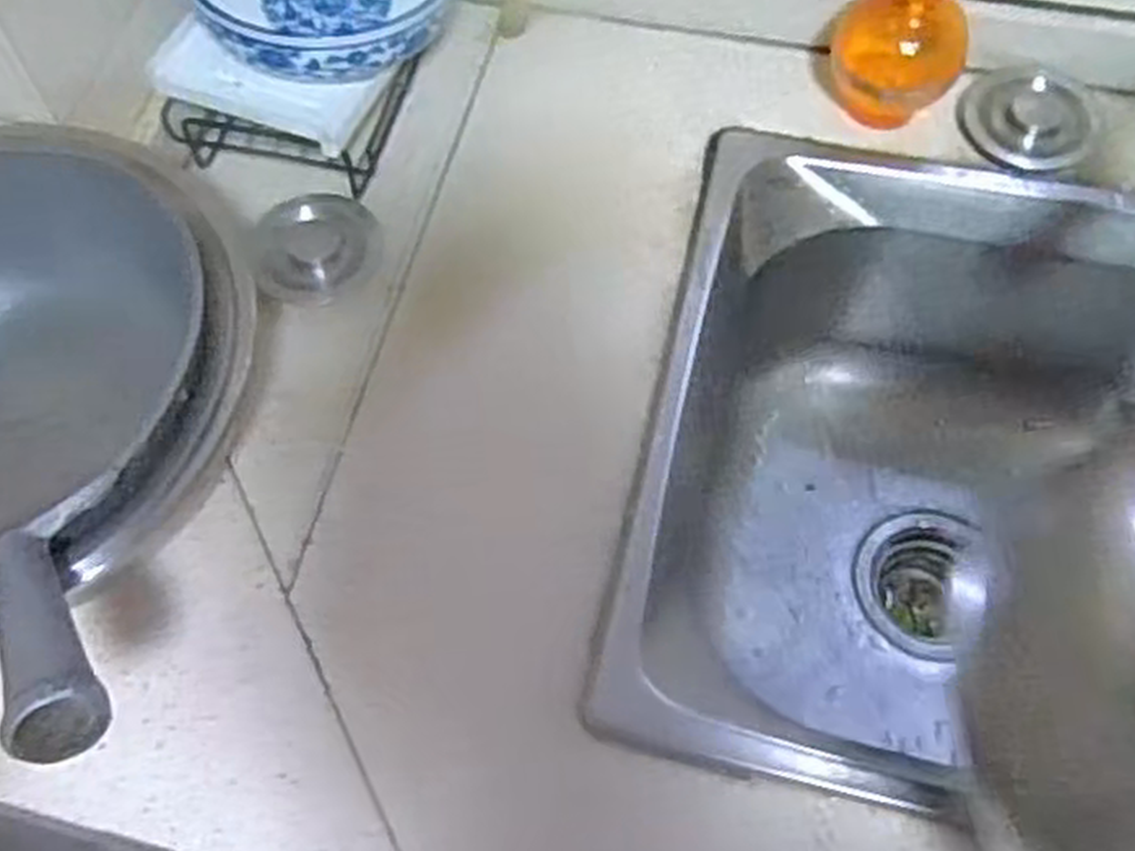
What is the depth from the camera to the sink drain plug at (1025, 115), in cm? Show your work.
Edge pixels: (955, 122), (1097, 122)
Actual size parallel to the image plane ≈ 9.1 cm
Apparent size = 1097 − 955 = 142 px
Focal length ≈ 1060 px
Distance from the camera = focal length × actual size / apparent size = 1060 × 9.1 / 142 = 67.9 cm
